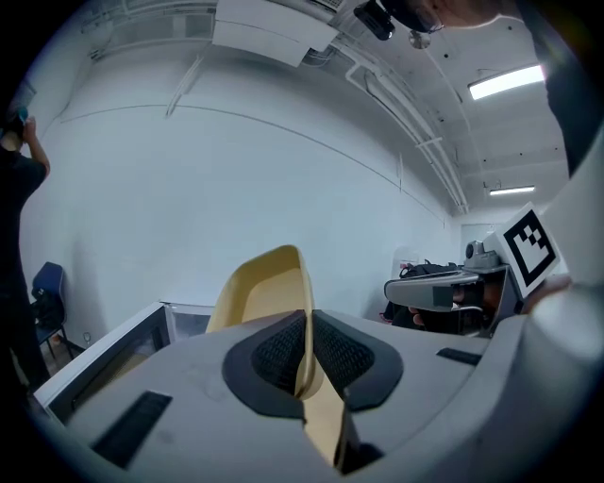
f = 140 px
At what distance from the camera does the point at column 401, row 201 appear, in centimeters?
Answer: Maybe 169.5cm.
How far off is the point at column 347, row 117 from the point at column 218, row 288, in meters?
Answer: They're about 2.027m apart.
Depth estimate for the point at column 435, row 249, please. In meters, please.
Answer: Maybe 2.430m.
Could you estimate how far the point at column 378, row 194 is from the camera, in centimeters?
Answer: Roughly 145.9cm.
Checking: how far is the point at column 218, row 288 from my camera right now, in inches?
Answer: 30.5in from the camera.
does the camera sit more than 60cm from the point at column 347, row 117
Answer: Yep.
